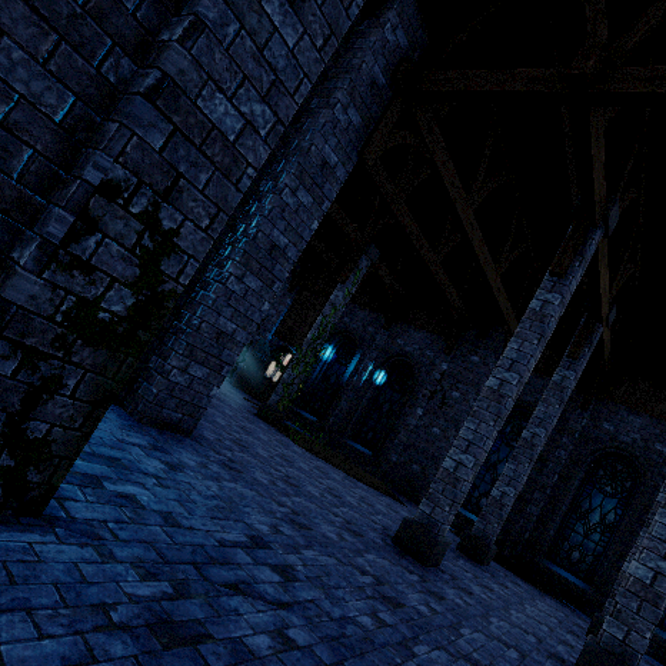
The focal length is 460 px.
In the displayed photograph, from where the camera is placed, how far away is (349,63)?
737 centimetres

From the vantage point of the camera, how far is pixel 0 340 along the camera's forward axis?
249 cm

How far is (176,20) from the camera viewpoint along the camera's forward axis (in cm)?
282

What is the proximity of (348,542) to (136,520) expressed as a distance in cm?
337

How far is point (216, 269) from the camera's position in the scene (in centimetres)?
690

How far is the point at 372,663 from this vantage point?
10.6 ft

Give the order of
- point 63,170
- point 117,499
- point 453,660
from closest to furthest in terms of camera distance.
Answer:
1. point 63,170
2. point 117,499
3. point 453,660

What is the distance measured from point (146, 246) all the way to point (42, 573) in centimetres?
189

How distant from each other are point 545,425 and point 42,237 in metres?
11.0

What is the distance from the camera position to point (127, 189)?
2.71 metres

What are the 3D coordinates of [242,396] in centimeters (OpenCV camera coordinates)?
(-372, 272, 1909)

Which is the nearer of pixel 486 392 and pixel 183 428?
pixel 183 428

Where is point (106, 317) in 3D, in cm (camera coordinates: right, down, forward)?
(-135, -8, 283)

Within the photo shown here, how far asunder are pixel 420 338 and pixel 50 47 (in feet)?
53.6

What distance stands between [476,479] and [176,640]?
14.2 meters

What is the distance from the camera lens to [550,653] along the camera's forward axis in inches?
238

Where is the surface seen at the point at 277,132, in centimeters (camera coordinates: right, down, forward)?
(-37, -137, 329)

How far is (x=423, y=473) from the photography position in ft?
51.1

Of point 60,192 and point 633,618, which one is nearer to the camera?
point 60,192

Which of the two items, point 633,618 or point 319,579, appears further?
point 633,618

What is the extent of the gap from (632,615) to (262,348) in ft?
59.3

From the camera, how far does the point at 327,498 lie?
831 cm

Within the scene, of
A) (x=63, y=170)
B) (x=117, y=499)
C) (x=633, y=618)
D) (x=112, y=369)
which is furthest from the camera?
(x=633, y=618)
